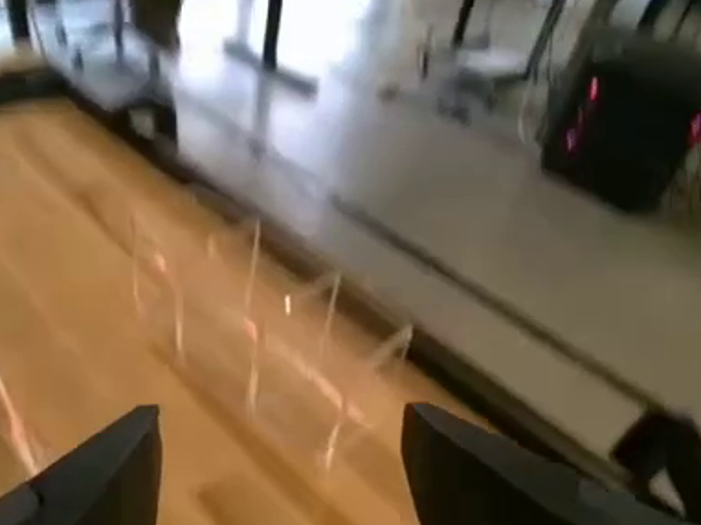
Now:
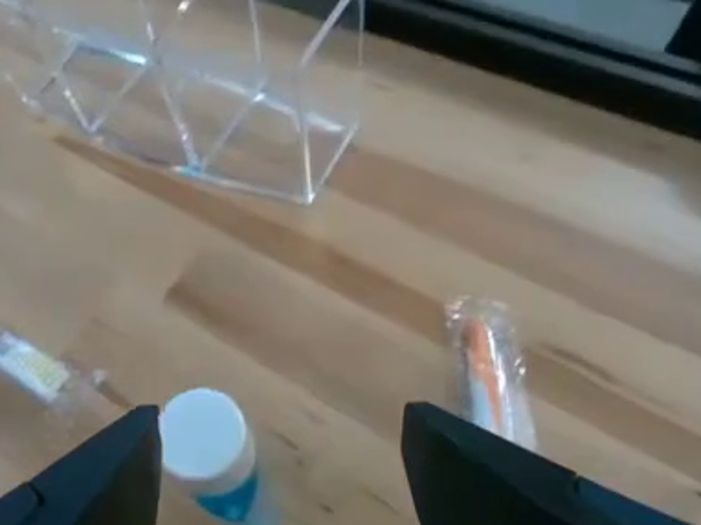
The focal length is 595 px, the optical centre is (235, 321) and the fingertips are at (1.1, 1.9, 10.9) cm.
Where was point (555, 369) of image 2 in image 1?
out of view
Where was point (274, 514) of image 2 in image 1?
out of view
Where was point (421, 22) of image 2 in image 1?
[446, 371]
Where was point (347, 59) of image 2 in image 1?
[389, 377]
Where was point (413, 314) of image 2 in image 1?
out of view
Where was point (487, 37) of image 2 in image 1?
[489, 399]
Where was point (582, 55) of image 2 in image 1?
[549, 435]
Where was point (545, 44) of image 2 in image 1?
[526, 419]
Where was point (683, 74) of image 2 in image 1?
[612, 473]
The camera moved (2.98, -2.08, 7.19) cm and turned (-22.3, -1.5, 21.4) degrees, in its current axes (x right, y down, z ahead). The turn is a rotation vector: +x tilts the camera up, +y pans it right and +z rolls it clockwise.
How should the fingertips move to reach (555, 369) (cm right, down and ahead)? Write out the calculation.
In image 1: out of view, so can't triangulate
Estimated depth ≈ 21.7 cm
Right of the camera = (x - centre x) × depth / focal length = (555 - 235) × 21.7 / 595 = 11.7 cm
Down from the camera = (y - centre y) × depth / focal length = (369 - 321) × 21.7 / 595 = 1.8 cm
From the fingertips = (right, down, depth) - fingertips = (11.7, 1.8, 21.7) - (1.1, 1.9, 10.9) = (10.6, -0.1, 10.8) cm
Is that point where the fingertips would close? no
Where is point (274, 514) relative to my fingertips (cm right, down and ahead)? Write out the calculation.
In image 1: out of view, so can't triangulate
Estimated depth ≈ 21.2 cm
Right of the camera = (x - centre x) × depth / focal length = (274 - 235) × 21.2 / 595 = 1.4 cm
Down from the camera = (y - centre y) × depth / focal length = (514 - 321) × 21.2 / 595 = 6.9 cm
From the fingertips = (right, down, depth) - fingertips = (1.4, 6.9, 21.2) - (1.1, 1.9, 10.9) = (0.3, 5.0, 10.3) cm
Is that point where the fingertips would close? no
